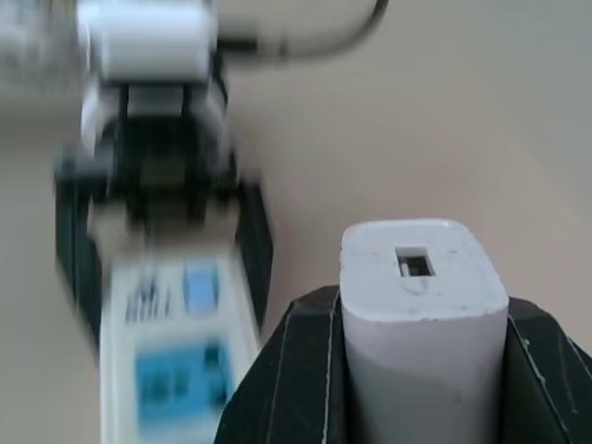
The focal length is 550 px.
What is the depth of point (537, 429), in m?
0.065
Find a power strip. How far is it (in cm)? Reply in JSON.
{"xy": [180, 336], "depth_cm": 19.3}
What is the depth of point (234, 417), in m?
0.063
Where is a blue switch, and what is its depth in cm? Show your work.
Pixel: (201, 275)
Edge pixels: (184, 289), (219, 289)
Size in pixels = 219 − 184 = 35 px
Real size ≈ 1.3 cm
Distance = focal length × real size ÷ size in pixels = 550 × 1.3 ÷ 35 = 20.4 cm
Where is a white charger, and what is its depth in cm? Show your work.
Pixel: (422, 289)
Edge pixels: (354, 396), (498, 392)
Size in pixels = √((498 − 354)² + (396 − 392)²) = 144 px
Real size ≈ 2.0 cm
Distance = focal length × real size ÷ size in pixels = 550 × 2.0 ÷ 144 = 7.6 cm
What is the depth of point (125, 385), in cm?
17.9
